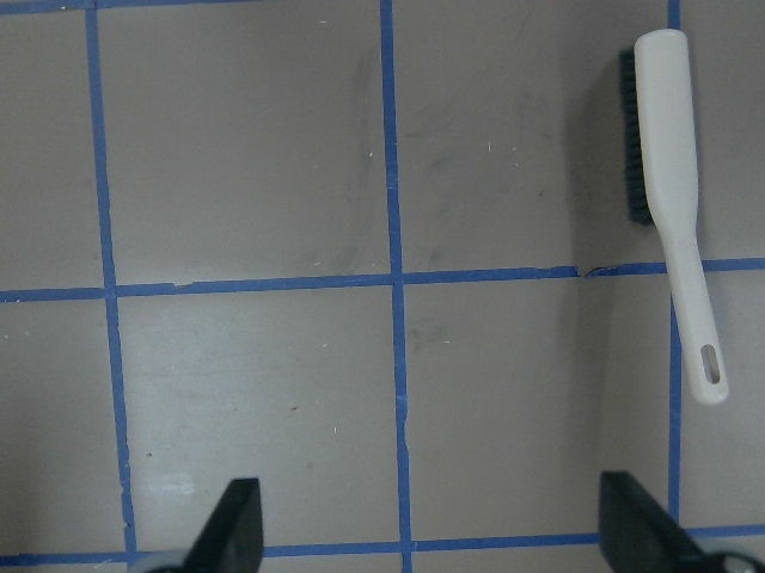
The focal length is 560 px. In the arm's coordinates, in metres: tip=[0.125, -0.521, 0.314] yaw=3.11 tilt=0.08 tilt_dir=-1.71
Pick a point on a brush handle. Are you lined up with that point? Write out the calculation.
Brush handle: at (662, 68)
Going straight down, the gripper lands at: (399, 348)
Error right in the picture ≈ 0.198 m
Error up in the picture ≈ 0.211 m
Picture right, in the arm's axes = (cos(yaw), sin(yaw)) = (cos(3.11), sin(3.11)) = (-1.000, 0.032)
Picture up, in the arm's axes = (-sin(yaw), cos(yaw)) = (-0.032, -1.000)
Move = error right × picture right + error up × picture up = 0.198 × (-1.000, 0.032) + 0.211 × (-0.032, -1.000) = (-0.205, -0.205) m
Goal = tip + move = (0.125, -0.521) + (-0.205, -0.205) = (-0.080, -0.726) m
Distance to move = √((-0.205)² + (-0.205)²) = 0.290 m
Lined up (within 0.02 m)? 0.290 ≥ 0.02, so no
